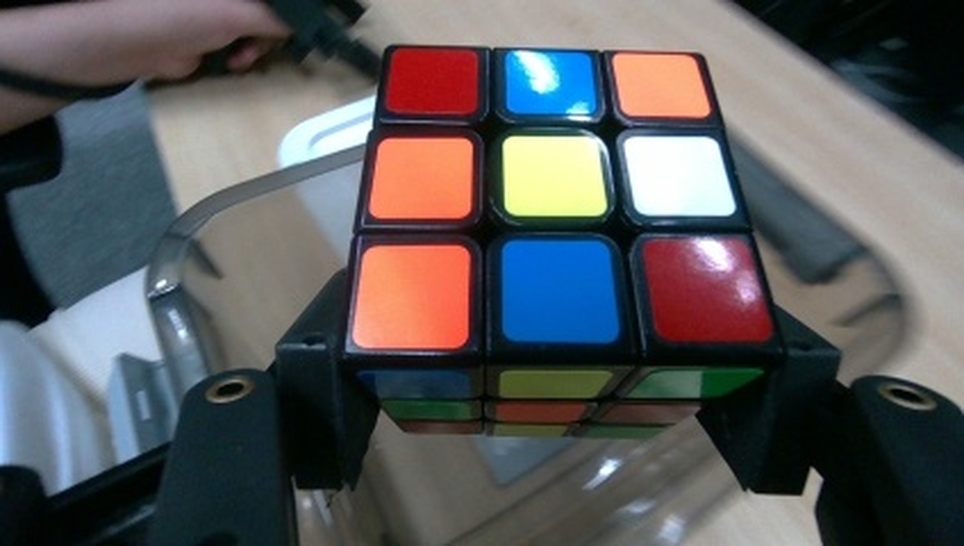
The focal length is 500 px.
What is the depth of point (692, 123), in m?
0.081
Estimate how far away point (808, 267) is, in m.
0.203
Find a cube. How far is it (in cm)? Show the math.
Pixel: (558, 192)
Edges: (356, 238), (756, 248)
Span in pixels = √((756 − 356)² + (248 − 238)²) = 400 px
True span ≈ 5.8 cm
Depth = focal length × true span / span in pixels = 500 × 5.8 / 400 = 7.2 cm
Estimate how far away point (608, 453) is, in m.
0.262
